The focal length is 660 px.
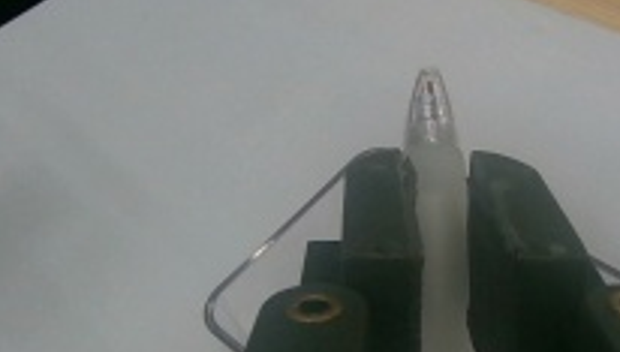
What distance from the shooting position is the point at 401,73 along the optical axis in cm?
33.6

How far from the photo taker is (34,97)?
0.388 metres

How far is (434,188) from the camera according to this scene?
3.96 inches

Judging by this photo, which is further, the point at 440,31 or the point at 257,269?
the point at 440,31

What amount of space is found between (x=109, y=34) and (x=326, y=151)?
17.9 centimetres

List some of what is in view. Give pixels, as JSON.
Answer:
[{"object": "clear pen", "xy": [437, 248]}]

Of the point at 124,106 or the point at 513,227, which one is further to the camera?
the point at 124,106

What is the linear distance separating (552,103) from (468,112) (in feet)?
0.130

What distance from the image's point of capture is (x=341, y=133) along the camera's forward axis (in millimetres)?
317

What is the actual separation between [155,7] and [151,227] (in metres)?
0.177

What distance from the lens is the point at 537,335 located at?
2.95 inches

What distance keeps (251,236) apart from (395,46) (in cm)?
13.4

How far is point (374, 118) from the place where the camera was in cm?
31.9

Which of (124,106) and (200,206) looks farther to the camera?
(124,106)

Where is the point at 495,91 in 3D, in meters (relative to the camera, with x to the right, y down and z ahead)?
(0.091, -0.041, 0.314)

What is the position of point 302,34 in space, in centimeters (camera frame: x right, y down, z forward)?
(-0.3, -7.9, 37.6)

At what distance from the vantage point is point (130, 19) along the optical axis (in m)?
0.422

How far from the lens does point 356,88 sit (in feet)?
1.103
